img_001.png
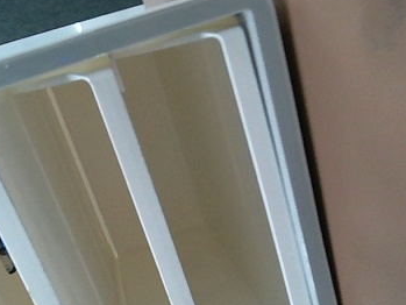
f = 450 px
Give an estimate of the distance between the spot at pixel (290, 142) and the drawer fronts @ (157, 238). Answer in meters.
0.084
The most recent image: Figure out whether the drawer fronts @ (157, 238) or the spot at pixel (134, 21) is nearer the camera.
spot at pixel (134, 21)
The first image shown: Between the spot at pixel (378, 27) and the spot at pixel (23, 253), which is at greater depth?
spot at pixel (23, 253)
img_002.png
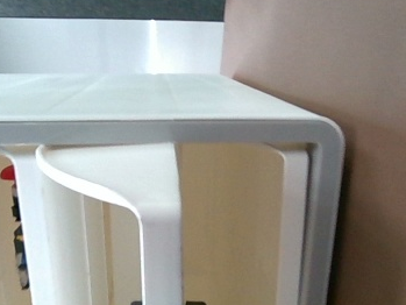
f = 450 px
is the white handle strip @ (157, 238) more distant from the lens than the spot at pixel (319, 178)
no
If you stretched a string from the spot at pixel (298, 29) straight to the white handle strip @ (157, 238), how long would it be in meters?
0.224
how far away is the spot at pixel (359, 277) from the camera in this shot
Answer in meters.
0.214
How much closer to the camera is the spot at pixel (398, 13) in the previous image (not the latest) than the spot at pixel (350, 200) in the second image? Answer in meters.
0.085
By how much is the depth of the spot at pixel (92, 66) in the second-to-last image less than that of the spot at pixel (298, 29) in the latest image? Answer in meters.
0.109
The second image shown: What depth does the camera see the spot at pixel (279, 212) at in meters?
0.238
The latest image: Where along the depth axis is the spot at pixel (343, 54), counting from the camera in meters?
0.239
